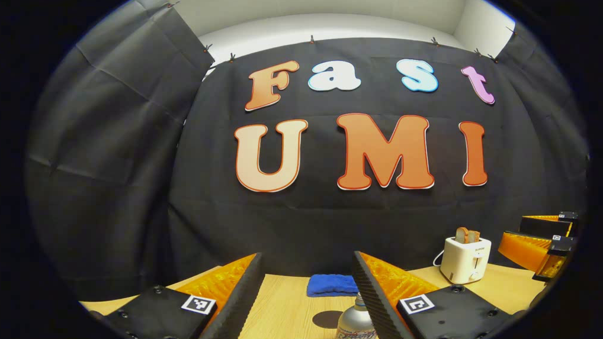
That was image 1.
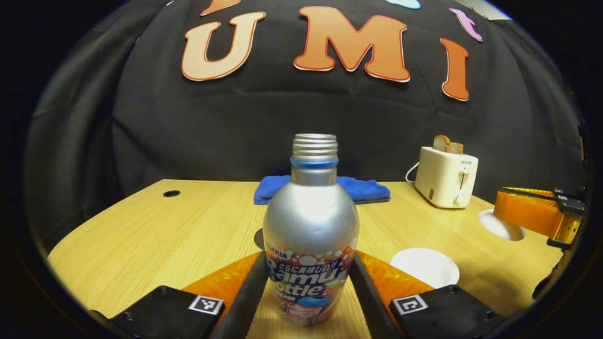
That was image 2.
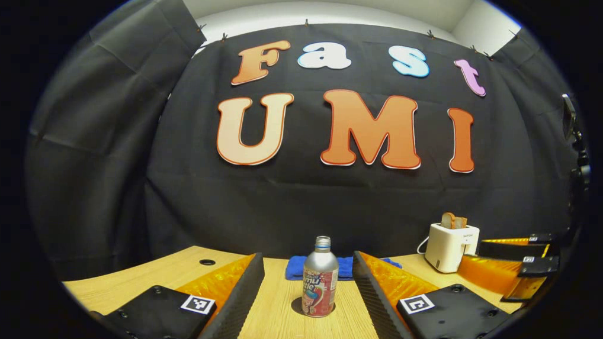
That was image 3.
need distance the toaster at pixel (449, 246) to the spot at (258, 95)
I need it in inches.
35.6 inches.
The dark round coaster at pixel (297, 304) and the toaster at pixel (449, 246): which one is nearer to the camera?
The dark round coaster.
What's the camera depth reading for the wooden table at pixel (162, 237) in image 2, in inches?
9.4 inches.
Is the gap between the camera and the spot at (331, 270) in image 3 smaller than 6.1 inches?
No.
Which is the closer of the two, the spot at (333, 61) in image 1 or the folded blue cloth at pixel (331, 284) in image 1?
The folded blue cloth at pixel (331, 284) in image 1.
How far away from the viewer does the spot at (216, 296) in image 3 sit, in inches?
2.9 inches.
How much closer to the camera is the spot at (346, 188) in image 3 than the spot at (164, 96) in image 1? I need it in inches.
4.0 inches.
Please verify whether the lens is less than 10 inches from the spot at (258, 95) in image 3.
No.
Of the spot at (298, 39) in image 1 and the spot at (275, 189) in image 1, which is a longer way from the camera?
The spot at (298, 39) in image 1.
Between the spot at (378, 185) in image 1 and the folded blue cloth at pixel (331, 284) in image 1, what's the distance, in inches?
15.5 inches.
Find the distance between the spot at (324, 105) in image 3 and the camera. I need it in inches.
24.9 inches.
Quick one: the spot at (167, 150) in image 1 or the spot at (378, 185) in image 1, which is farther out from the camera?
The spot at (167, 150) in image 1.
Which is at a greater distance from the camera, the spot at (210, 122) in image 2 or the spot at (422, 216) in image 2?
The spot at (210, 122) in image 2.
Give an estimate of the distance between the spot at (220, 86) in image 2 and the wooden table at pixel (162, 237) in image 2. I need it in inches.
18.2 inches.
